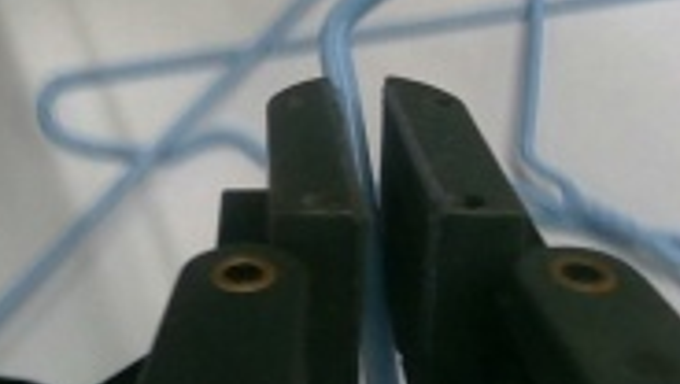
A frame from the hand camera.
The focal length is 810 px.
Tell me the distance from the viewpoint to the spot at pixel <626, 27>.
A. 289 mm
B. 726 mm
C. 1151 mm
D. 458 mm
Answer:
A
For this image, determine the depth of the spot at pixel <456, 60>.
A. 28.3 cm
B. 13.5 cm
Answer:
A
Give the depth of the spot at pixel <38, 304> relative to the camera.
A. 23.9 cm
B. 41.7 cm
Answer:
A
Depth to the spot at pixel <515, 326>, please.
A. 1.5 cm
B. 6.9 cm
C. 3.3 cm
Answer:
B
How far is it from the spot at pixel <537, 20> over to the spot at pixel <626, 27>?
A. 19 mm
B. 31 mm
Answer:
B
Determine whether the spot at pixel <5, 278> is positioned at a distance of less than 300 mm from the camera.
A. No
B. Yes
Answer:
B
